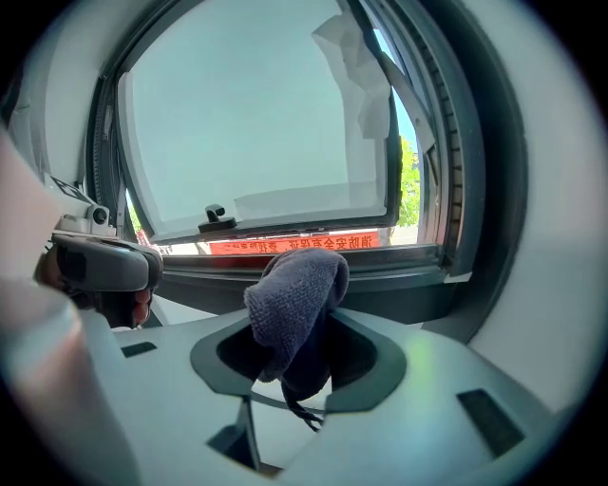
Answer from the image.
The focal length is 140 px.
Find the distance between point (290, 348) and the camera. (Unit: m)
Looks like 0.061 m.
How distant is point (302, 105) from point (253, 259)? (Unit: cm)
Around 28.0 cm.
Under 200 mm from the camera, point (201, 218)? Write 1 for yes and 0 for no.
0
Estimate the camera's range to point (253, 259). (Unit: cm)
Estimated at 15.4 cm.
